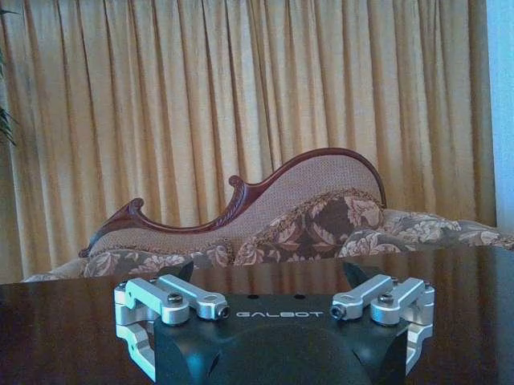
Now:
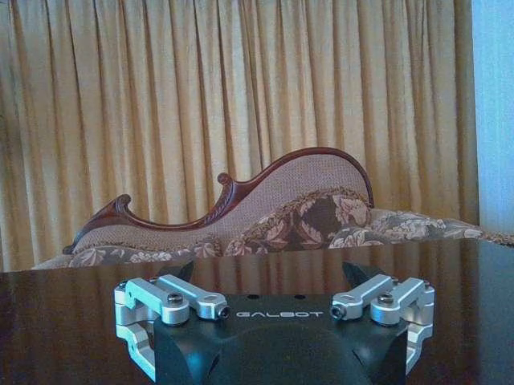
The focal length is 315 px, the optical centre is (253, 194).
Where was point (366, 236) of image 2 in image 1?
[379, 238]
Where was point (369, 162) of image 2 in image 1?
[381, 162]
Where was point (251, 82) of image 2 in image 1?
[261, 83]
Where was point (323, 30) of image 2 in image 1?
[332, 28]
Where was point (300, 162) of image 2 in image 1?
[312, 163]
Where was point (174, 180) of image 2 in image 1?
[186, 182]
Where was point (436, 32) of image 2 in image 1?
[449, 27]
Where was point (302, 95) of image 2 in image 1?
[312, 94]
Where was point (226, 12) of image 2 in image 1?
[235, 14]
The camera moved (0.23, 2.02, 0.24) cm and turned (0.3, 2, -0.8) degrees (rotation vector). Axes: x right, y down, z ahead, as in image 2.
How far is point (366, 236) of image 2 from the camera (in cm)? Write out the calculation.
Same point in image 1: (379, 238)
Lens distortion: small
With the camera's turn undone = (379, 238) rotated by (-0.3, -2, 0.8) degrees = (366, 241)
Parallax in y = 241 - 236 = 5 px, too small to triangulate
Depth ≈ 106.1 cm
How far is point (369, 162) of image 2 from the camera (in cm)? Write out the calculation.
Same point in image 1: (381, 162)
Lens distortion: small
With the camera's turn undone = (381, 162) rotated by (-0.3, -2, 0.8) degrees = (369, 166)
Parallax in y = 166 - 162 = 4 px, too small to triangulate
Depth ≈ 228.5 cm
